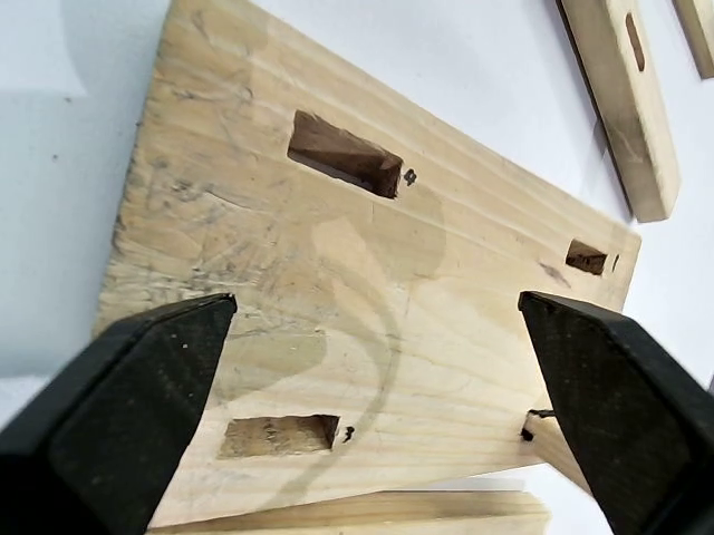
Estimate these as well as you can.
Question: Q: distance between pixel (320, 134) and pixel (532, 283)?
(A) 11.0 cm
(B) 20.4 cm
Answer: A

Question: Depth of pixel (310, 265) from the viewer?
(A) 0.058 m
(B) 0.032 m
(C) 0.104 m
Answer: C

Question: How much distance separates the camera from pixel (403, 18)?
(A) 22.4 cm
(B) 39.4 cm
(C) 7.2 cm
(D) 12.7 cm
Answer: D

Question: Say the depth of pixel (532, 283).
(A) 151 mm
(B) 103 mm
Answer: A

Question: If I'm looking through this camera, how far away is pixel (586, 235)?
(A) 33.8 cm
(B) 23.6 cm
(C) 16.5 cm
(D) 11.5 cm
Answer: C

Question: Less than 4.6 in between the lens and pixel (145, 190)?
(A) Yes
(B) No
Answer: A

